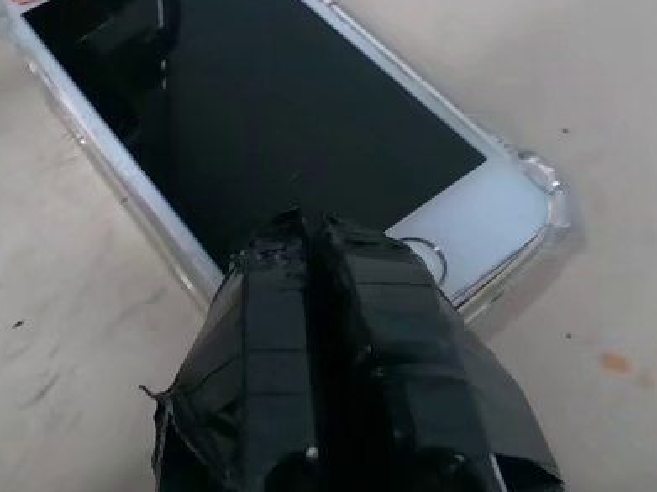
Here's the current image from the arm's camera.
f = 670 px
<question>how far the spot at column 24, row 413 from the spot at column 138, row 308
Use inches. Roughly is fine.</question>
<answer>1 inch</answer>
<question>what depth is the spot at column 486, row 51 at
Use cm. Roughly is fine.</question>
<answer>12 centimeters</answer>
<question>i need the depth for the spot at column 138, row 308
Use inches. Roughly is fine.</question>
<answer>4 inches</answer>
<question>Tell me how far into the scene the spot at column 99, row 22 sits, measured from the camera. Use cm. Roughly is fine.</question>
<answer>12 centimeters</answer>
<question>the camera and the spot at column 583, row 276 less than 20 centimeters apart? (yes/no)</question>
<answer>yes</answer>
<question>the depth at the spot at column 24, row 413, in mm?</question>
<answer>98 millimeters</answer>
